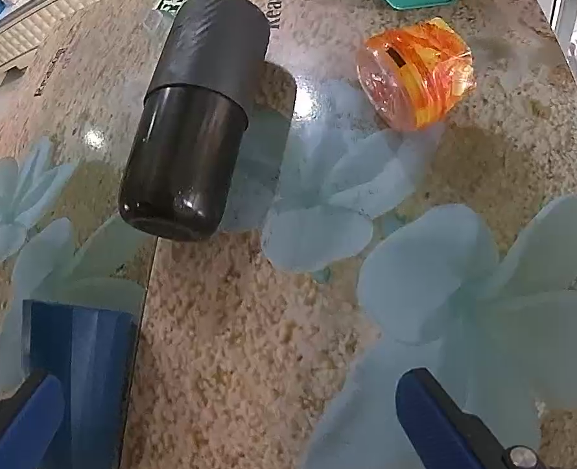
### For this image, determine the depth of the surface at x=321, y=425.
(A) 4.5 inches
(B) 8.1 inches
(B)

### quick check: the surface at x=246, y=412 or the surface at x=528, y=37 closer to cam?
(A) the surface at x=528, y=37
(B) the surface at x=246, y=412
(B)

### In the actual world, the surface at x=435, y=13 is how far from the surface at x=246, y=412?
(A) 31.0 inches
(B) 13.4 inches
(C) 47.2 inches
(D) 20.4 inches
(B)

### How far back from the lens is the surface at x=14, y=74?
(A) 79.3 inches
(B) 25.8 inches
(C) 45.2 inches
(A)

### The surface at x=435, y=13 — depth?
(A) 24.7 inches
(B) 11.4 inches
(B)

